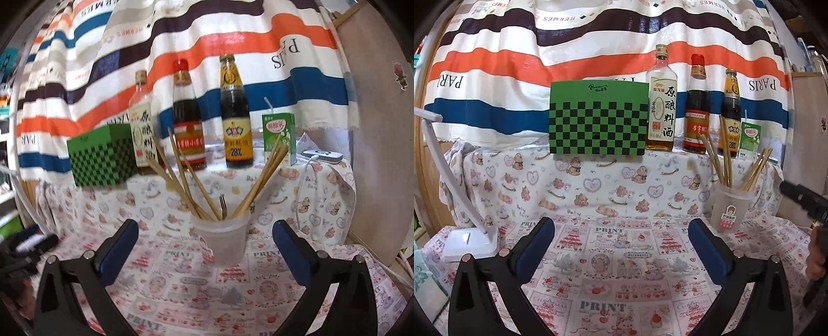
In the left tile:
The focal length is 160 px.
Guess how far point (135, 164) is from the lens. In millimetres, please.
roughly 366 mm
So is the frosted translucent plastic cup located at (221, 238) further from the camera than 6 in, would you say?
yes
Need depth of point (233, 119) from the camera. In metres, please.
roughly 0.284 m
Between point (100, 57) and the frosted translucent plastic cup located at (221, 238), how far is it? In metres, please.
roughly 0.512 m
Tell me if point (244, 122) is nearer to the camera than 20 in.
yes
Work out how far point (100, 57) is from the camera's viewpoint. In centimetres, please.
roughly 26.5 cm
